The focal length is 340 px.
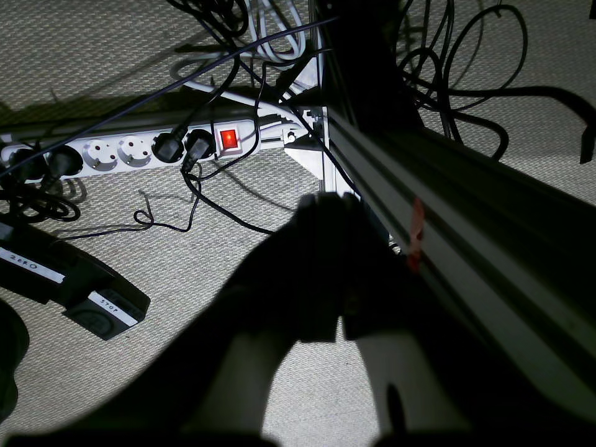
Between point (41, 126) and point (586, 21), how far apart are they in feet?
3.089

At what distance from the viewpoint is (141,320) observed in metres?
0.692

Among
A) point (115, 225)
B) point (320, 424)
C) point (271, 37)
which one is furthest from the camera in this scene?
point (320, 424)

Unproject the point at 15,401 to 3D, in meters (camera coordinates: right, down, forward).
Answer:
(-0.613, 0.389, 0.768)

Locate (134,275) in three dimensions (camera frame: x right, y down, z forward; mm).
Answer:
(-324, 104, 699)

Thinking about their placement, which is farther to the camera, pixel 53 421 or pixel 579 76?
pixel 53 421

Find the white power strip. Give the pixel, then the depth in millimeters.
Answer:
(125, 151), 512 millimeters

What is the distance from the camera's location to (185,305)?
2.451 ft

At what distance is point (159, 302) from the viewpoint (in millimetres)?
734

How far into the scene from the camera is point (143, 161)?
517 millimetres

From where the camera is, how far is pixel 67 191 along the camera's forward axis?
1.966 ft

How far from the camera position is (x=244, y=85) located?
0.523 m

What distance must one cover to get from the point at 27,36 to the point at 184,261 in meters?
0.422

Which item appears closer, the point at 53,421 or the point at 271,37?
the point at 271,37

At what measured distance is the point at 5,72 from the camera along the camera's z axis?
0.521m

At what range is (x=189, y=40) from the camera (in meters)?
0.514

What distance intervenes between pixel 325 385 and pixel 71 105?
84.6 centimetres

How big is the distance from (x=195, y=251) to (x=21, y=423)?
63.2cm
